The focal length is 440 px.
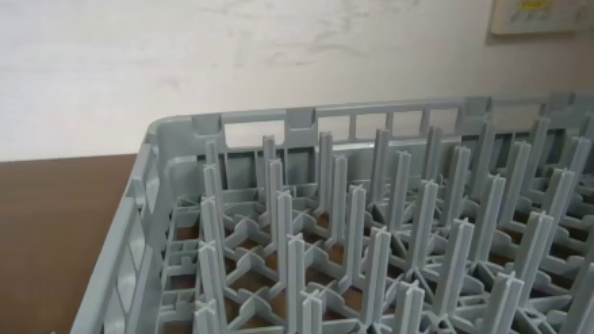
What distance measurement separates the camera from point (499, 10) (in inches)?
23.53

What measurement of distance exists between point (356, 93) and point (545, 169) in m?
0.25

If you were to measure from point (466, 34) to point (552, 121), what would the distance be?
17.0cm

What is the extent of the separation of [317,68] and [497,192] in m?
0.32

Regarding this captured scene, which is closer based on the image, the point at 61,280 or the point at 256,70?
the point at 61,280

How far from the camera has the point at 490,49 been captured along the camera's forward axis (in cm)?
61.9

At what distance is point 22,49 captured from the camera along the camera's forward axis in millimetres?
536

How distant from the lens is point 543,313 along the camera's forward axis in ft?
1.07

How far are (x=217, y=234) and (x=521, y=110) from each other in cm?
37.0

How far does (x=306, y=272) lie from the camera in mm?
366

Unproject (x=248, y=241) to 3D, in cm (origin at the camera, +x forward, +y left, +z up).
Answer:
(40.5, 4.6, -7.0)

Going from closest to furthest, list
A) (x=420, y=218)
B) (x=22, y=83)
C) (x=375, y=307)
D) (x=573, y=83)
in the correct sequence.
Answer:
(x=375, y=307)
(x=420, y=218)
(x=22, y=83)
(x=573, y=83)

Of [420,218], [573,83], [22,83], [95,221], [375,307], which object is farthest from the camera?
[573,83]

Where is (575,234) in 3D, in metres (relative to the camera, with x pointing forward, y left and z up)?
(0.410, -0.253, -0.062)

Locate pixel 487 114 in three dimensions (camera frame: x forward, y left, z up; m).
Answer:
(0.493, -0.206, 0.056)

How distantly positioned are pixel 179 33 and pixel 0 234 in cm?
31.1

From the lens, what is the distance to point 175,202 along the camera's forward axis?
0.45 m

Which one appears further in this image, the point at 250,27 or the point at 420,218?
the point at 250,27

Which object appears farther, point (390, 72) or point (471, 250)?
point (390, 72)

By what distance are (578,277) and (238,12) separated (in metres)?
0.45

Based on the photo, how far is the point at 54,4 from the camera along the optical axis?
52.1 centimetres

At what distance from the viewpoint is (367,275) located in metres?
0.30

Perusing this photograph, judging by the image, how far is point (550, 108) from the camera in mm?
506
